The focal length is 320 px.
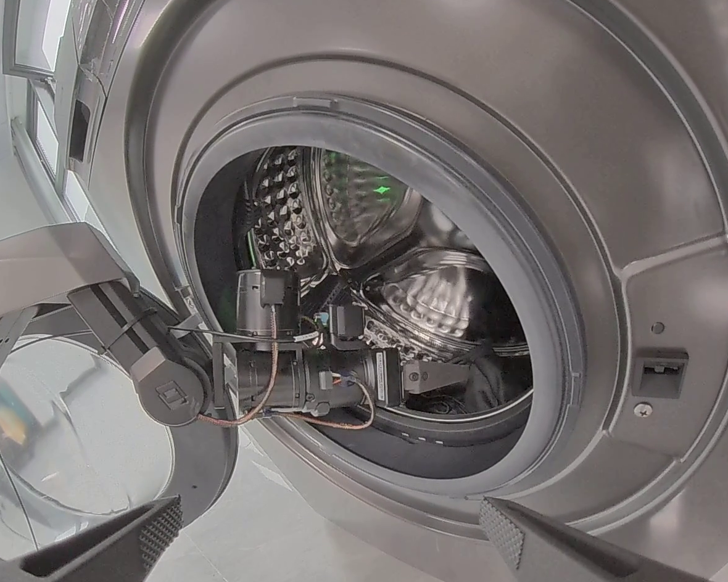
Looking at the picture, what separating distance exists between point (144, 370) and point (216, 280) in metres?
0.11

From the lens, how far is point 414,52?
3.92 inches

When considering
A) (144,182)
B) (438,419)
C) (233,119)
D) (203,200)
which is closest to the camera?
(233,119)

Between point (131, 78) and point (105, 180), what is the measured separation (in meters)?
0.16

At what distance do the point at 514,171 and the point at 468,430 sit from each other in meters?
0.24

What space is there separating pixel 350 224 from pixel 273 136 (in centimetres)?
39.1

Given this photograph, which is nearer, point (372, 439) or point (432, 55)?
point (432, 55)

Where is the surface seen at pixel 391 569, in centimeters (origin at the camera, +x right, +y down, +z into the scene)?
(5.9, 45.3, 40.9)

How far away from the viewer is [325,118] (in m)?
0.12

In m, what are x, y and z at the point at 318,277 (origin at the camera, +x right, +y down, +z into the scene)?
(-0.081, -0.025, 0.576)

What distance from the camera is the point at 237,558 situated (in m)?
0.49

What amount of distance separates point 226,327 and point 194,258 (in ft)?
0.28

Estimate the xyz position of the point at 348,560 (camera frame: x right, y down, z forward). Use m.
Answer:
(-0.014, 0.472, 0.446)

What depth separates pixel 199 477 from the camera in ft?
1.11

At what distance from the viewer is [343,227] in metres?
0.54

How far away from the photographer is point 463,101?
102 mm

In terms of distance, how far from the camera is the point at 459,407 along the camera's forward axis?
13.31 inches

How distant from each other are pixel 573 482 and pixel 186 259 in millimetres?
329

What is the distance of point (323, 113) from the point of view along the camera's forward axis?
4.90 inches

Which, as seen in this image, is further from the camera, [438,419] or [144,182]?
[438,419]

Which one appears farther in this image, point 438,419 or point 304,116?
point 438,419

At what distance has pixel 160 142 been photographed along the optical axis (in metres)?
0.20

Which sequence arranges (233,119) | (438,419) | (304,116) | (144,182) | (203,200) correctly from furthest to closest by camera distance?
1. (438,419)
2. (144,182)
3. (203,200)
4. (233,119)
5. (304,116)
